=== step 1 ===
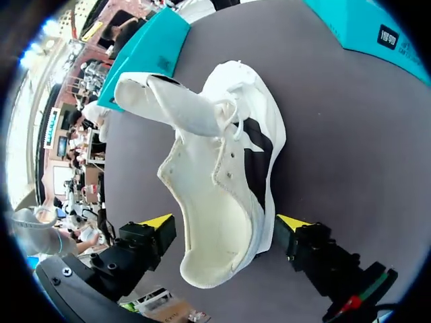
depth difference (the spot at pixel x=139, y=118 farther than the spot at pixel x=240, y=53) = 6.1 inches
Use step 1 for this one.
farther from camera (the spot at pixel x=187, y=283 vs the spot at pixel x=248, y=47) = the spot at pixel x=187, y=283
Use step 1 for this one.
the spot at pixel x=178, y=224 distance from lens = 10.4 inches
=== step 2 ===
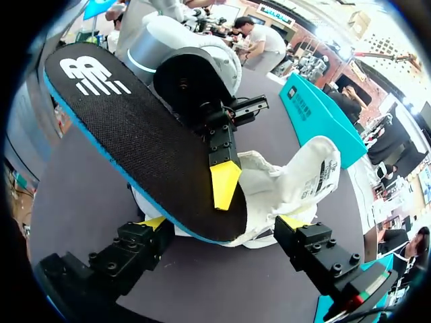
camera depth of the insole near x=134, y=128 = 2.4 inches
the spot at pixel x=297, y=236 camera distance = 2.7 inches
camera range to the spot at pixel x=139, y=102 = 2.6 inches
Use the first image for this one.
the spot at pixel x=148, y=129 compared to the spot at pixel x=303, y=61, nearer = the spot at pixel x=303, y=61
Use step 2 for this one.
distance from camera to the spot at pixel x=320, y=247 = 2.1 inches
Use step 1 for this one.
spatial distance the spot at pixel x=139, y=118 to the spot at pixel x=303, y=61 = 17.9 inches
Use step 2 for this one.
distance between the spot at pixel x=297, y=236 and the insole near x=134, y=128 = 4.3 inches
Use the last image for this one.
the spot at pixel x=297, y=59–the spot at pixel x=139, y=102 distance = 211.9 inches
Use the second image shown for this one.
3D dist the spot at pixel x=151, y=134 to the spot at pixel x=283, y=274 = 10.7 inches
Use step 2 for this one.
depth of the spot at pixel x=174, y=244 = 6.5 inches
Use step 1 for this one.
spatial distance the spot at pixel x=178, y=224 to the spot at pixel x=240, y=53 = 14.6 inches
